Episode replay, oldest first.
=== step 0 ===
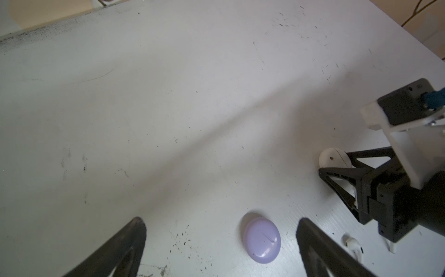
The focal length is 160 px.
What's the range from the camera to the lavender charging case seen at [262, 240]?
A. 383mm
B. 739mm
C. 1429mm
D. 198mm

D

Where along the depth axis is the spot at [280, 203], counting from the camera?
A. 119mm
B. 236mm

B

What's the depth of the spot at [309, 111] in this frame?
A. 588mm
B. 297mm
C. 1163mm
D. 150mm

B

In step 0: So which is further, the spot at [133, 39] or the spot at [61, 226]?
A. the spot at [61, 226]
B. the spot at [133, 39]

B

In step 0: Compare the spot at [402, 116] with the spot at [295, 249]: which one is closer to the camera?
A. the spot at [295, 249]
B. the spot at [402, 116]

B

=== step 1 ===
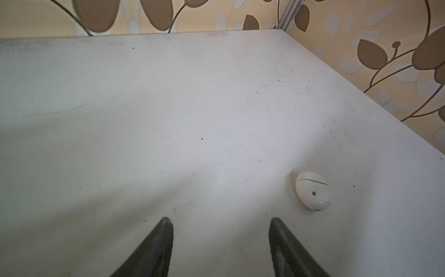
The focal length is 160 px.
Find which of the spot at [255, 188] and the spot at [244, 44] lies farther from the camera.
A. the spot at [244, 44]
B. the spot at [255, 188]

A

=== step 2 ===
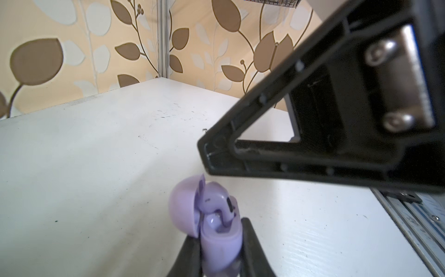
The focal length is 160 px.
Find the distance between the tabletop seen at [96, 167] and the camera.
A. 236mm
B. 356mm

A

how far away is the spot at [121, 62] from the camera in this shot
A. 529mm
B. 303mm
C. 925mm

A

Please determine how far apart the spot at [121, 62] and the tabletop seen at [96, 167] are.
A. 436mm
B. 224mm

A

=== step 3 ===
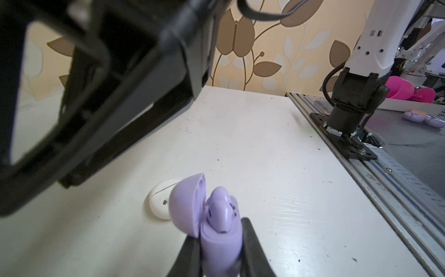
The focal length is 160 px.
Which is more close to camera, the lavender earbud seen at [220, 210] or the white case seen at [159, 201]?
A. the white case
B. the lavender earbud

B

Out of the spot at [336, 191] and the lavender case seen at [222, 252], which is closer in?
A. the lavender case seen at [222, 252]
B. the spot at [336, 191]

A

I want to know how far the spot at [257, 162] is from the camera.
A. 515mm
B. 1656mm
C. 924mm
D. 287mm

D

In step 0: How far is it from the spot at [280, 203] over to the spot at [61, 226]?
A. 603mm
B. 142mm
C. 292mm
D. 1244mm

C

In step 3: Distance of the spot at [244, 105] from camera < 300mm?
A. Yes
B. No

B

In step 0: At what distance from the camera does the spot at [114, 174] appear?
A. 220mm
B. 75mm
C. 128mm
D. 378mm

A

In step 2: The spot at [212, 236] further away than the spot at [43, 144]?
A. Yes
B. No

B

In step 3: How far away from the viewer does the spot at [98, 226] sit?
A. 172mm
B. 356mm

A

